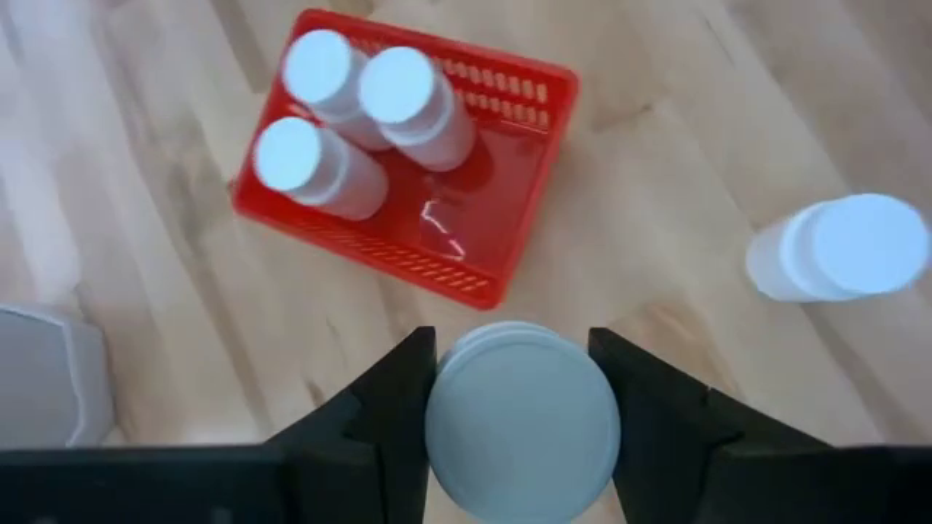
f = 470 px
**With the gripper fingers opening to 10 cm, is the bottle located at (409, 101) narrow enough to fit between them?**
yes

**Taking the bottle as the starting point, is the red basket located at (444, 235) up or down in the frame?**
down

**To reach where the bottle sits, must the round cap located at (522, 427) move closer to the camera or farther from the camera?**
farther

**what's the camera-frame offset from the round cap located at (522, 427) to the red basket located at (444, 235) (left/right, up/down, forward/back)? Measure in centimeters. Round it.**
2 cm left, 5 cm up and 20 cm forward

